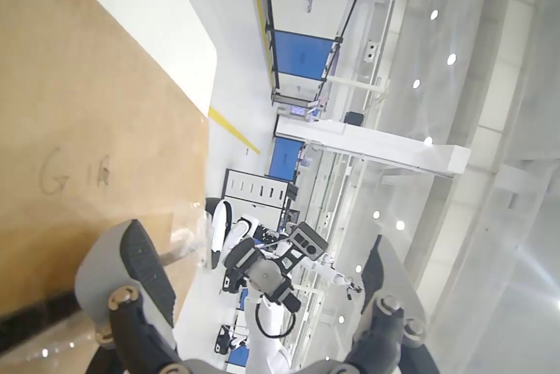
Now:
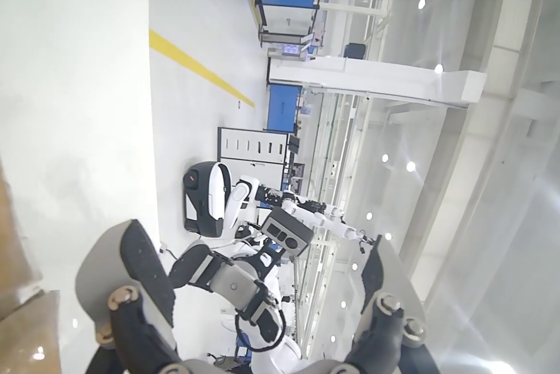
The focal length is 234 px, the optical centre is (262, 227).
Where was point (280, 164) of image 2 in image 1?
[279, 208]
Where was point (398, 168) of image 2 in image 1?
[387, 225]
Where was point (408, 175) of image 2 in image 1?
[397, 232]
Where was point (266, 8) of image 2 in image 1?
[280, 75]
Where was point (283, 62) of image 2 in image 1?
[290, 120]
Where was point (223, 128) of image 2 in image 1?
[230, 170]
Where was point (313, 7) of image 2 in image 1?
[321, 79]
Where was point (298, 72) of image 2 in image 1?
[302, 130]
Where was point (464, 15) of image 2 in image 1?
[453, 97]
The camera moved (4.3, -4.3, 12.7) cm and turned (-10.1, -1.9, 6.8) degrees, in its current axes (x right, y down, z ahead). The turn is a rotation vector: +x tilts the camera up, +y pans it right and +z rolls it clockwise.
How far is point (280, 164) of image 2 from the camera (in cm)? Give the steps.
Same point in image 1: (279, 208)
Lens distortion: small
Corrected for the turn = (279, 208) rotated by (10.1, 1.9, -6.8) degrees = (283, 163)
Shift in x = 283 - 280 = 3 px, too small to triangulate
Depth ≈ 289.1 cm
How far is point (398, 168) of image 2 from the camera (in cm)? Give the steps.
Same point in image 1: (387, 225)
Lens distortion: small
Corrected for the turn = (387, 225) rotated by (10.1, 1.9, -6.8) degrees = (397, 167)
Shift in x = 397 - 398 = -1 px, too small to triangulate
Depth ≈ 540.3 cm
